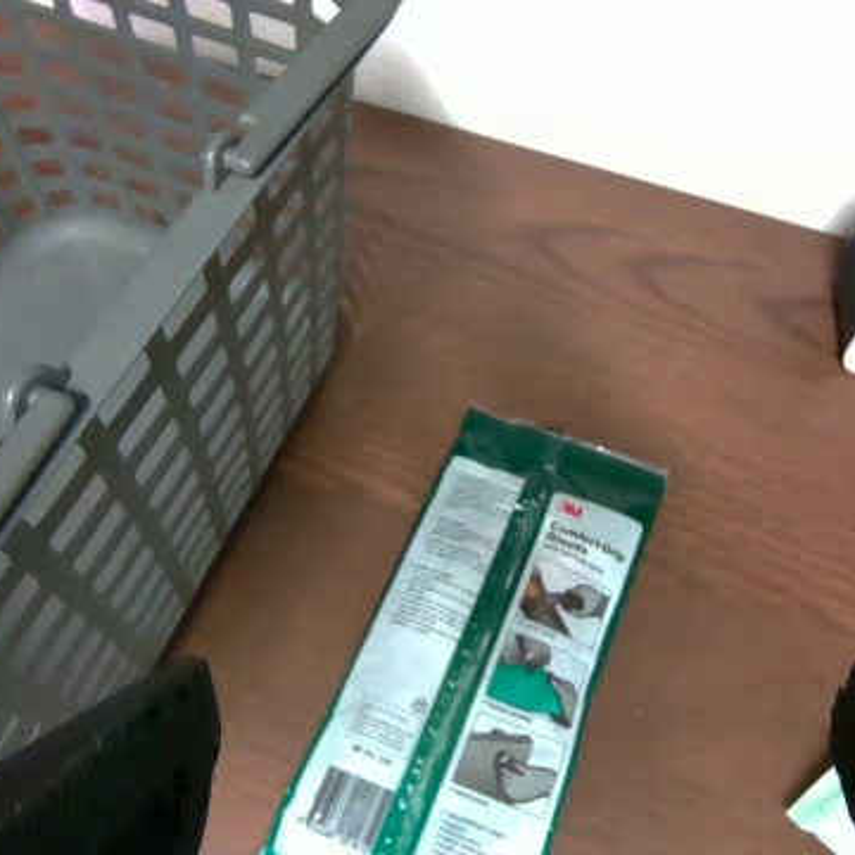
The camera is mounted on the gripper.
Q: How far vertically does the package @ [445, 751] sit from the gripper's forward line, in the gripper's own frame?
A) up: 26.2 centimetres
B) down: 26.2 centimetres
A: B) down: 26.2 centimetres
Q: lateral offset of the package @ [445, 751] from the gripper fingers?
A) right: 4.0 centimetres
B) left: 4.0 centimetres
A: B) left: 4.0 centimetres
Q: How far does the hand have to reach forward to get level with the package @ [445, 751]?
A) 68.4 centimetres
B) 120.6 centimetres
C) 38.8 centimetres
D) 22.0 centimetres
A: D) 22.0 centimetres
